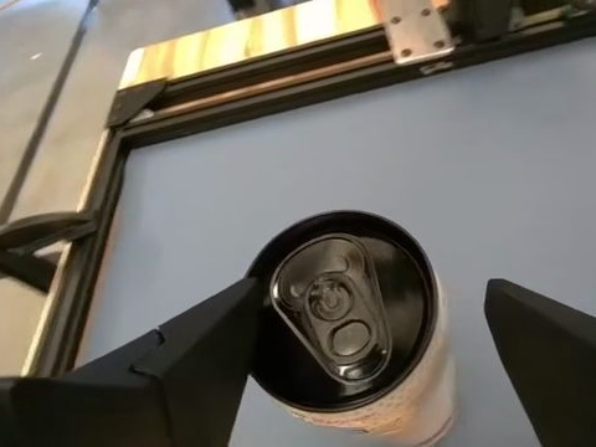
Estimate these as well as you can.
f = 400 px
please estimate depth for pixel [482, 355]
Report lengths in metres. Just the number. 0.229
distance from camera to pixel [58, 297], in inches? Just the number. 13.3
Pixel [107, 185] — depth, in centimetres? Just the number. 39.9
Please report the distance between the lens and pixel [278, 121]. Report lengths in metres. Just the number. 0.401
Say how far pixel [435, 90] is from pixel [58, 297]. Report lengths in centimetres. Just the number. 36.5
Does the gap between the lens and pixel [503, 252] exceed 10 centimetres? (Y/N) Y.
